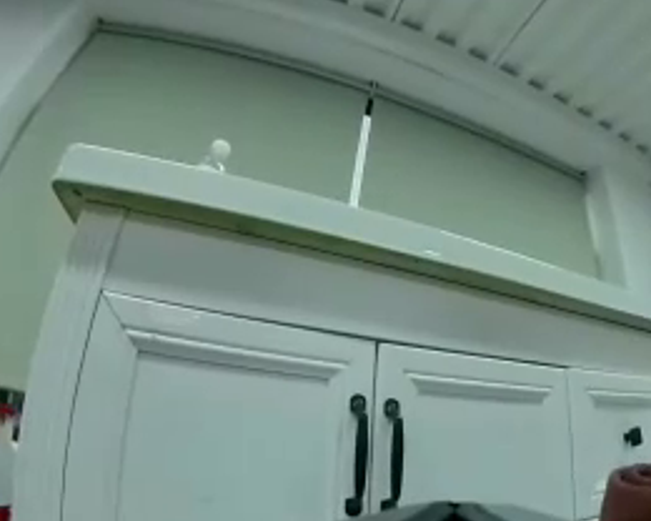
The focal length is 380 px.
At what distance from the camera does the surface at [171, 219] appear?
Around 0.43 metres.
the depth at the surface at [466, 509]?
The camera is 0.09 metres from the surface at [466, 509].
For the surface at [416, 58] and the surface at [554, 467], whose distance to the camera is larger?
That would be the surface at [416, 58].
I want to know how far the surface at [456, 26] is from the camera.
2.08 metres.
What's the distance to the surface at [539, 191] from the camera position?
About 2.28 metres.
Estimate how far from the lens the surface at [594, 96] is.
Close to 2.13 metres.
